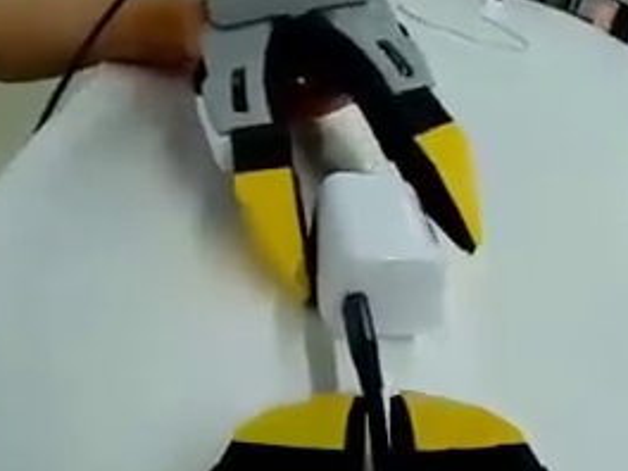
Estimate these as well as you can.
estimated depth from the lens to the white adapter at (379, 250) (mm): 147
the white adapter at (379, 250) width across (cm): 3.8
